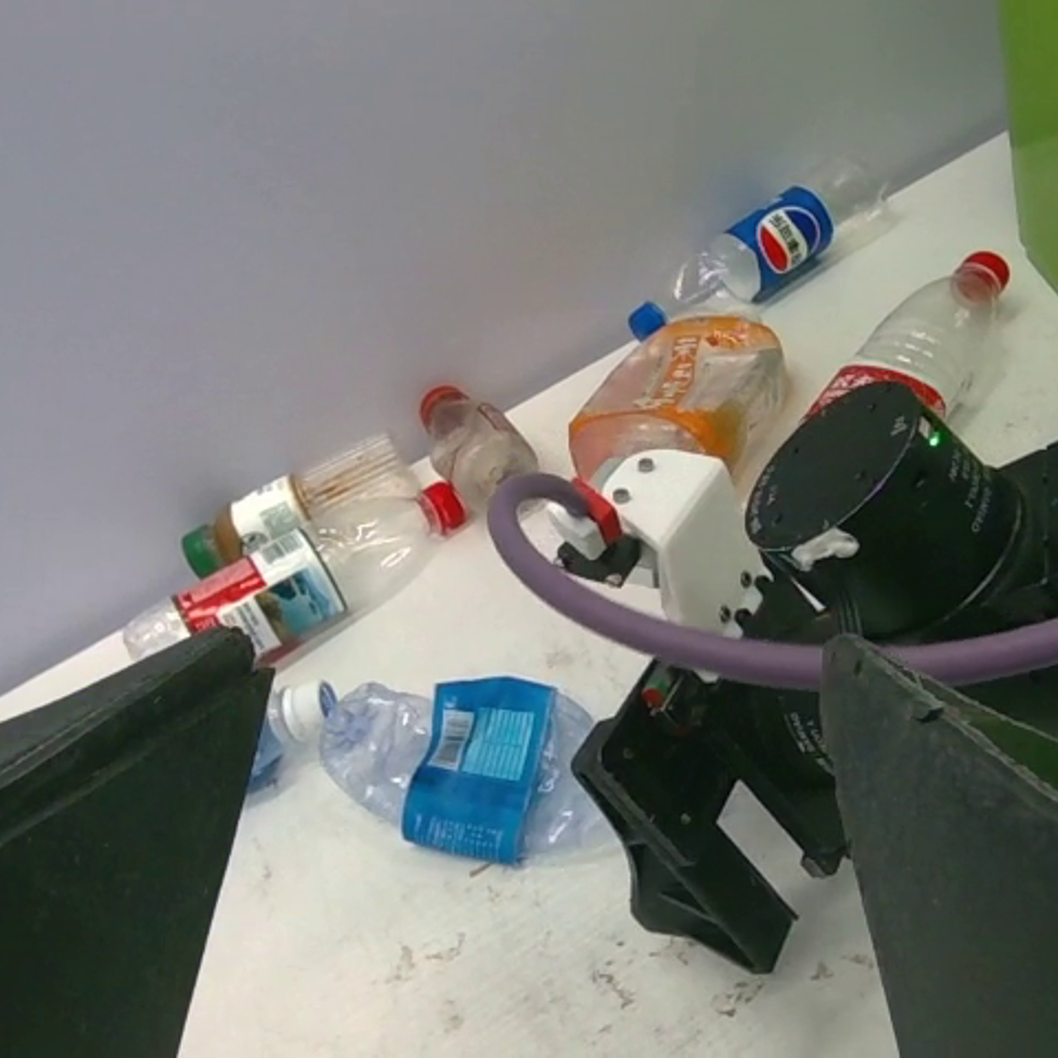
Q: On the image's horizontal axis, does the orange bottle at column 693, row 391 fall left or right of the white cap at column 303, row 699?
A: Right
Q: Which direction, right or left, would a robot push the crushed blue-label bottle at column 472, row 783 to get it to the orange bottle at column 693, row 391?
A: Right
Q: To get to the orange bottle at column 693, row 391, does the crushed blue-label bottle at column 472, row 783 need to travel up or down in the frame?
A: Up
